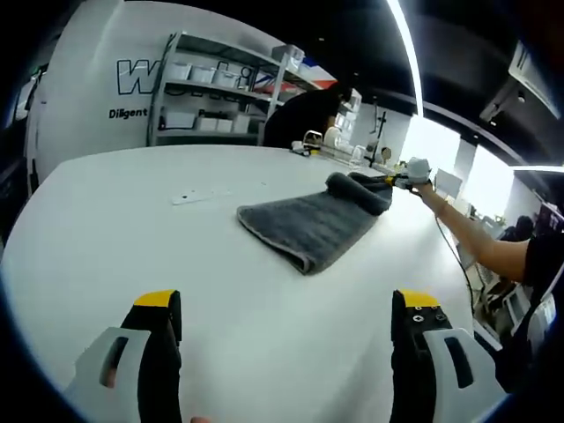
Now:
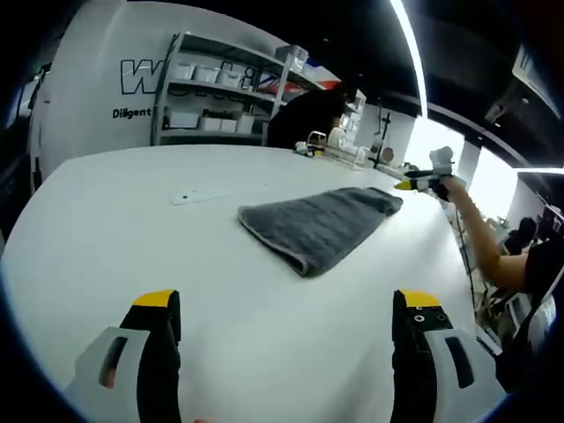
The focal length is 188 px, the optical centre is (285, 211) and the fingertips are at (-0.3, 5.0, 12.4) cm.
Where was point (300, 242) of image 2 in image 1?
[301, 241]
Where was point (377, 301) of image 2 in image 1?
[375, 297]
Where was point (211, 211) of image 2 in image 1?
[212, 211]
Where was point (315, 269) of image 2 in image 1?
[316, 266]
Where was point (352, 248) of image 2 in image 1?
[350, 244]
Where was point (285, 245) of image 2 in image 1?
[285, 243]
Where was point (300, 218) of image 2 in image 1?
[298, 216]
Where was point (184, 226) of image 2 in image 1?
[186, 226]
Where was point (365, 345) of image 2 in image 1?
[364, 343]
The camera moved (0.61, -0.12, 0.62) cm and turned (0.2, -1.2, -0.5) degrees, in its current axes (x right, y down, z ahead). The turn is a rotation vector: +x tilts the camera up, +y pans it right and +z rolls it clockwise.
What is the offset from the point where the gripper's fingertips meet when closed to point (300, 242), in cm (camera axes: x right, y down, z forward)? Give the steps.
Match in image 1: (301, 241)
Lens distortion: small
Without the rotation = (301, 241) rotated by (-0.2, 1.2, 0.5) degrees = (305, 242)
Disparity in x = 305 - 300 = 5 px, too small to triangulate
Depth by eye ≈ 28.2 cm
Right of the camera ≈ 2.4 cm
Down from the camera ≈ 4.7 cm
Offset = (right, down, depth) - fingertips = (2.4, 4.7, 28.2) - (-0.3, 5.0, 12.4) = (2.7, -0.3, 15.8) cm
Between the fingers? no
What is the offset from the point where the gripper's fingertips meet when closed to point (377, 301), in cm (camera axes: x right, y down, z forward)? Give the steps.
Match in image 1: (375, 297)
Lens distortion: too large to triangulate
Depth by eye ≈ 20.9 cm
Right of the camera ≈ 12.4 cm
Down from the camera ≈ 12.1 cm
Offset = (right, down, depth) - fingertips = (12.4, 12.1, 20.9) - (-0.3, 5.0, 12.4) = (12.7, 7.1, 8.5) cm
Between the fingers? no
